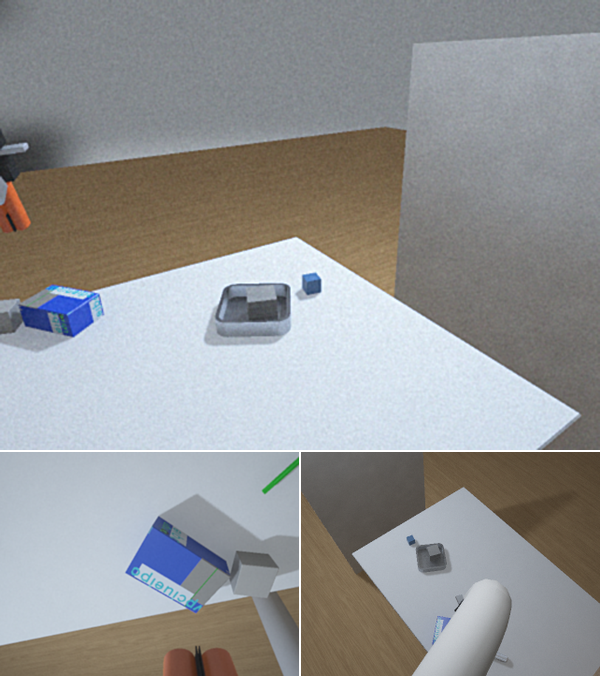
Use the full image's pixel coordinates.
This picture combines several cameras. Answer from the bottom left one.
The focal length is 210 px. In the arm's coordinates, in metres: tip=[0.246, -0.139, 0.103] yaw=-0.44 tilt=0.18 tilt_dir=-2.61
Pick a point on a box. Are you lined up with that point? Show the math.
Box: pixel (178, 566)
Spot straight below the gripper: (196, 557)
Error right in the image ≈ -0.016 m
Error up in the image ≈ -0.010 m
Image right, in the arm's axes = (cos(yaw), sin(yaw)) = (cos(-0.44), sin(-0.44)) = (0.905, -0.426)
Image up, in the arm's axes = (-sin(yaw), cos(yaw)) = (0.426, 0.905)
Move = error right * image right + error up * image up = -0.016 * (0.905, -0.426) + (-0.010) * (0.426, 0.905) = (-0.019, -0.002) m
Goal = tip + move = (0.246, -0.139) + (-0.019, -0.002) = (0.227, -0.141) m
Distance to move = sqrt((-0.019)^2 + (-0.002)^2) = 0.019 m
Lined up (within 0.02 m)? 0.019 < 0.02, so yes
